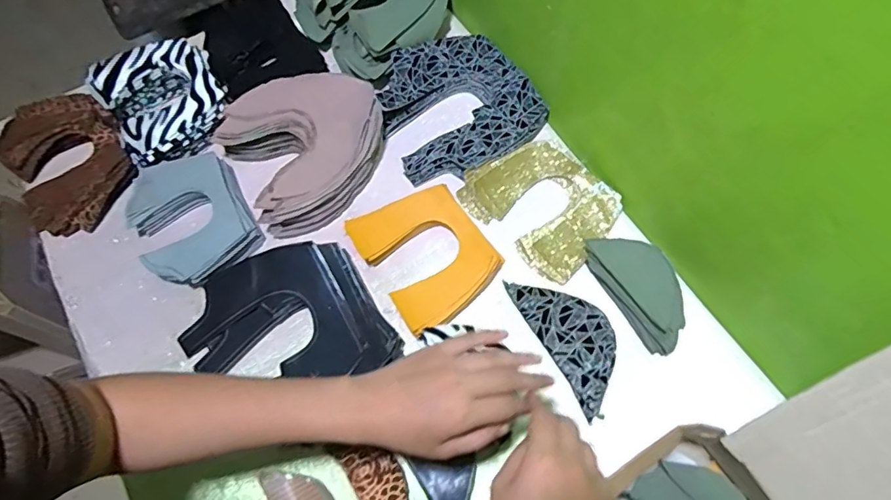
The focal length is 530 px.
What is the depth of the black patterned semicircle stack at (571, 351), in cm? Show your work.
Edges: (514, 283), (600, 418)
Physical size ≈ 16.7 cm
Apparent size = √((600 - 514)² + (418 - 283)²) = 160 px
Depth = focal length × physical size / apparent size = 530 × 16.7 / 160 = 55.3 cm
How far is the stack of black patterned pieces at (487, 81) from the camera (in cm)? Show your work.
Edges: (387, 133), (524, 74)
Physical size ≈ 18.7 cm
Apparent size = √((524 - 387)² + (133 - 74)²) = 149 px
Depth = focal length × physical size / apparent size = 530 × 18.7 / 149 = 66.5 cm
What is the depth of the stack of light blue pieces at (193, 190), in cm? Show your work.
Edges: (146, 167), (201, 283)
Physical size ≈ 15.0 cm
Apparent size = √((201 - 146)² + (283 - 167)²) = 128 px
Depth = focal length × physical size / apparent size = 530 × 15.0 / 128 = 62.1 cm
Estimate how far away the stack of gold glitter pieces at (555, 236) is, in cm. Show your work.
Edges: (468, 171), (582, 265)
Physical size ≈ 17.3 cm
Apparent size = √((582 - 468)² + (265 - 171)²) = 148 px
Depth = focal length × physical size / apparent size = 530 × 17.3 / 148 = 62.0 cm
